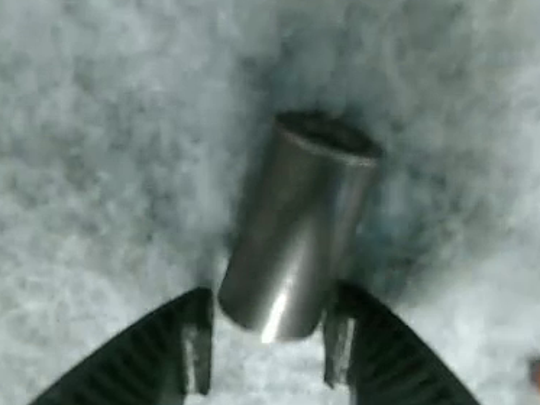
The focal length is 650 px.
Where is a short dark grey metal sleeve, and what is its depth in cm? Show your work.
Location: (298, 227)
Edges: (258, 333), (333, 119)
Apparent size = sqrt((333 - 258)^2 + (333 - 119)^2) = 227 px
Physical size: about 3.7 cm
Depth = focal length * physical size / apparent size = 650 * 3.7 / 227 = 10.6 cm
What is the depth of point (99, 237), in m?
0.110
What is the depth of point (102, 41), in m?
0.096
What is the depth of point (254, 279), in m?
0.106
